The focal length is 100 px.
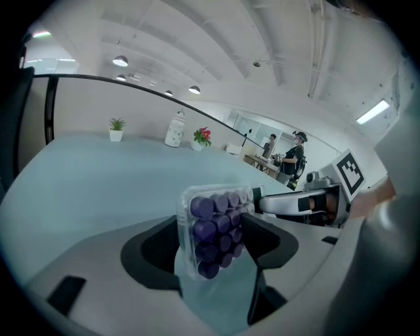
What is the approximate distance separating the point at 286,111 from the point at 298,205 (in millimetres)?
4060

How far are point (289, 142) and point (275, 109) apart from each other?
168.8 cm

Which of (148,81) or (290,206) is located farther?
(148,81)

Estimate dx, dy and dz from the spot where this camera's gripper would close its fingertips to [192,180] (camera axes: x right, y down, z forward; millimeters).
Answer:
(-61, -9, 183)

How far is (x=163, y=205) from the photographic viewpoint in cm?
17.3

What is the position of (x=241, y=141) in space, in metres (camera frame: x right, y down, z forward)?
(0.435, -0.347, 1.341)

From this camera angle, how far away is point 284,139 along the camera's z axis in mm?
3770

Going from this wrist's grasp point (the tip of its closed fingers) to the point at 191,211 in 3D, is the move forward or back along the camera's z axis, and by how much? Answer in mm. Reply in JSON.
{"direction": "back", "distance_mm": 25}

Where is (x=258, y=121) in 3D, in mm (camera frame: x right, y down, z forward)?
(2390, -2213, 4351)

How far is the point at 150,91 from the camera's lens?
0.384m

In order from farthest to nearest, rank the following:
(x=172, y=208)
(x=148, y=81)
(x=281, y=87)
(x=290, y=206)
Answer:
(x=148, y=81)
(x=281, y=87)
(x=172, y=208)
(x=290, y=206)

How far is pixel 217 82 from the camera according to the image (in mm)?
4217

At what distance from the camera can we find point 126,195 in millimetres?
150

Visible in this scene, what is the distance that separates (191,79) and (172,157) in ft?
21.013

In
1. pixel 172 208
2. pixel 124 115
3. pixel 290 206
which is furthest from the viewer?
pixel 124 115

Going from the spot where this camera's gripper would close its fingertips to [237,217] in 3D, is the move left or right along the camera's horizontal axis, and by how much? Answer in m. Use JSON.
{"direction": "right", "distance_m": 0.025}

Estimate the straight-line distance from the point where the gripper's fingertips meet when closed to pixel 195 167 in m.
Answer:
0.287

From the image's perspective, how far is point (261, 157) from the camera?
2244 millimetres

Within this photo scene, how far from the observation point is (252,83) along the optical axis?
3.237 meters

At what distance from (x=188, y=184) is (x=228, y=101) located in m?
4.789

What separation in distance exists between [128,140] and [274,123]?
4711 millimetres

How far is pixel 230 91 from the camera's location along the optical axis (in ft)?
12.598

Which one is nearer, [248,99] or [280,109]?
[280,109]

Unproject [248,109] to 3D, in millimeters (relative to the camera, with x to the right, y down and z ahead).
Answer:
(1533, -2248, 3466)

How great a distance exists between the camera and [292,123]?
8.455 ft

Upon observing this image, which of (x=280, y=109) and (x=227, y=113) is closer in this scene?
(x=280, y=109)

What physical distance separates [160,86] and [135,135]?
20.681 ft
